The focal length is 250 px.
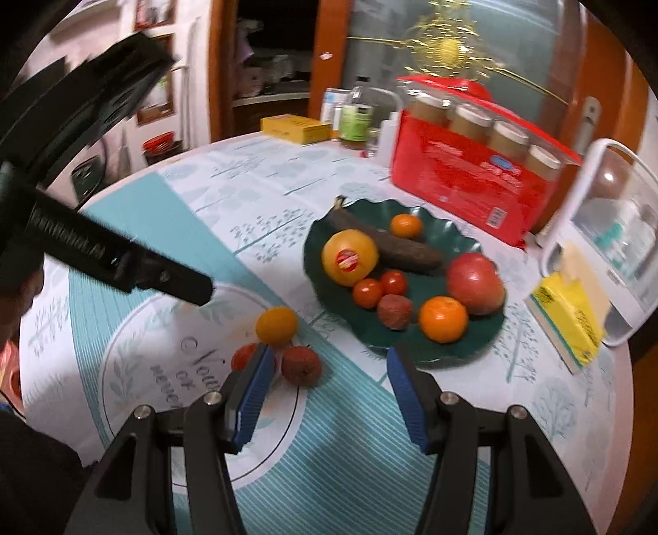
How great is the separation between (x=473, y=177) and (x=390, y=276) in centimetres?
25.7

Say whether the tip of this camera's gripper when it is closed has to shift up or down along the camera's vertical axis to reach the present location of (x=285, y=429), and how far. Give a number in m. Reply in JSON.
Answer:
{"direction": "down", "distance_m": 0.072}

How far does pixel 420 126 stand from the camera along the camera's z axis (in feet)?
1.069

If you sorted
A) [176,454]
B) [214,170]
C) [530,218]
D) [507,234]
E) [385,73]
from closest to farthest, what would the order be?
[176,454], [530,218], [507,234], [214,170], [385,73]

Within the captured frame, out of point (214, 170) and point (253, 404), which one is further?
point (214, 170)

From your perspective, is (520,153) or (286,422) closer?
(286,422)

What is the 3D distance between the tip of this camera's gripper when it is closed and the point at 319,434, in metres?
0.083

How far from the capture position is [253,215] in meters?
0.334

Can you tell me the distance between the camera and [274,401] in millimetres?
177

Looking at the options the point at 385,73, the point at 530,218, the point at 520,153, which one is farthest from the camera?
the point at 385,73

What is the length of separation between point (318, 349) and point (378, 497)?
13.5 centimetres

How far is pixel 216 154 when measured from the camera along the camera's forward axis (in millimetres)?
500

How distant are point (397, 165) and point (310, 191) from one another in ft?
0.560

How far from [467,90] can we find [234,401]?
18.71 inches

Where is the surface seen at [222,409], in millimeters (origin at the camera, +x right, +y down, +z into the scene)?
(-37, 44, 73)

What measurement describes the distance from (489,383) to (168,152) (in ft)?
5.313

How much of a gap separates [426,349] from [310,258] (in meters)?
0.142

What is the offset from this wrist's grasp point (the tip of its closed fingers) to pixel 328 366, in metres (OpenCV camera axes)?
(-0.002, 0.033, 0.073)

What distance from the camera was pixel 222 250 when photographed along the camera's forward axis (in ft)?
0.920

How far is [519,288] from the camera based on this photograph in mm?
297

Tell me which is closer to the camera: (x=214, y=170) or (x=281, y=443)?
(x=281, y=443)

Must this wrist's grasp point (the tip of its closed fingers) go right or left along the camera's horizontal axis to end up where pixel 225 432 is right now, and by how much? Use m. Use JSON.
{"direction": "left", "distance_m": 0.035}

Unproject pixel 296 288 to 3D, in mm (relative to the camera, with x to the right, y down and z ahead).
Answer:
(-34, 6, 254)

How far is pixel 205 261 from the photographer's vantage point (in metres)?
0.266

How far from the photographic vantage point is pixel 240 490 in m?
0.124

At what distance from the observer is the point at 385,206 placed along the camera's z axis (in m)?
0.341

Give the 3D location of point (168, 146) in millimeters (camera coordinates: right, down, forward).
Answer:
(-916, -778, 1056)
